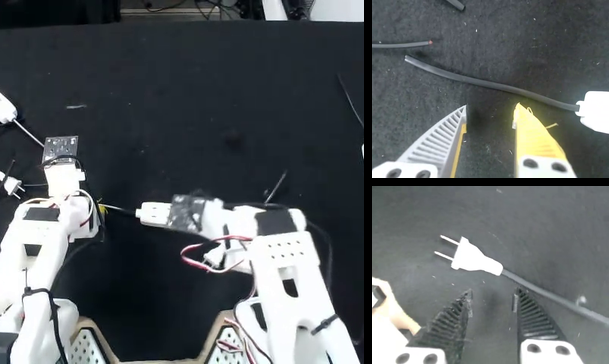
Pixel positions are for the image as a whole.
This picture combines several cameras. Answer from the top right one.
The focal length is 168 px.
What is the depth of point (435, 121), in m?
0.132
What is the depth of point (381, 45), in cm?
12.2
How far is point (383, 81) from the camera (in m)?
0.126
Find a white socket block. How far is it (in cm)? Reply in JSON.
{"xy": [596, 114], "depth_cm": 12.2}
